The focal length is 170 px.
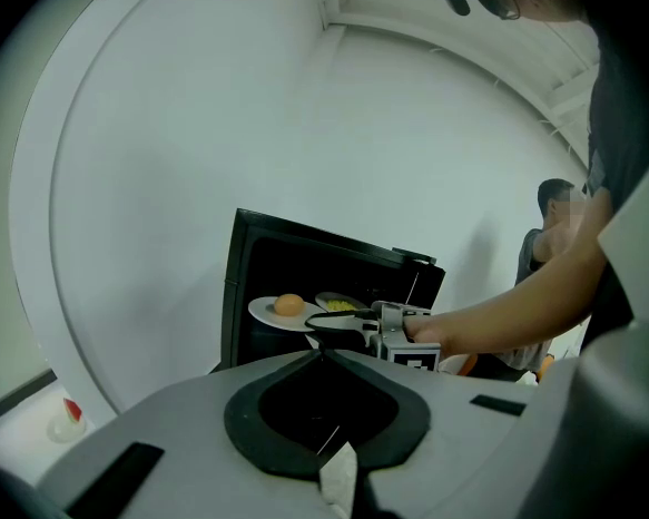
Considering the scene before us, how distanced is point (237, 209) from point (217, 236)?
0.427 metres

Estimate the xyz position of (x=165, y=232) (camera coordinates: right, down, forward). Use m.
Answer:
(-0.500, -0.092, 0.407)

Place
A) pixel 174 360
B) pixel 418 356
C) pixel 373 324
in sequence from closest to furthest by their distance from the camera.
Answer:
pixel 418 356, pixel 373 324, pixel 174 360

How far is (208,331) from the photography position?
0.573 meters

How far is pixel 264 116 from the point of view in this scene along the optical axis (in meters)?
0.528

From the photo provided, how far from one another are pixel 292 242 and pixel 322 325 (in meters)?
0.134

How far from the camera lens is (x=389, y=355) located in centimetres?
15.1

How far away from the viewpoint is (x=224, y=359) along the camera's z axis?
0.261 metres

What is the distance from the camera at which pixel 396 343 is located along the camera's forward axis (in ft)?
0.513

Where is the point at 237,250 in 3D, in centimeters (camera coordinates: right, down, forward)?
(-12.8, -1.5, 23.1)

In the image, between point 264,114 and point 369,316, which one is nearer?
point 369,316

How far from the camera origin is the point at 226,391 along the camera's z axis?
0.054 meters

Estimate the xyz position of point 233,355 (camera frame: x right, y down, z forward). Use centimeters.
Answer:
(-17.2, 18.1, 26.5)

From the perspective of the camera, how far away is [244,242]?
231 mm

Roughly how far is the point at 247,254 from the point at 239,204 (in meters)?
0.417

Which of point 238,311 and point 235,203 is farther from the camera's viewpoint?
point 235,203

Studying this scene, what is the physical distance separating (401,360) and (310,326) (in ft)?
0.453

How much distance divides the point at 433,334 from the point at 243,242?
28.3cm

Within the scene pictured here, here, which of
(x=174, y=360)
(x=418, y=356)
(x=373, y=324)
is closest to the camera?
(x=418, y=356)

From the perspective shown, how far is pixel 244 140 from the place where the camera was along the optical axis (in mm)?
532

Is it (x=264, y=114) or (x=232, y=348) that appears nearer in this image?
(x=232, y=348)

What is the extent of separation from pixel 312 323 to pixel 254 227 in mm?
166

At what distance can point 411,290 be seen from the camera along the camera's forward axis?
338mm
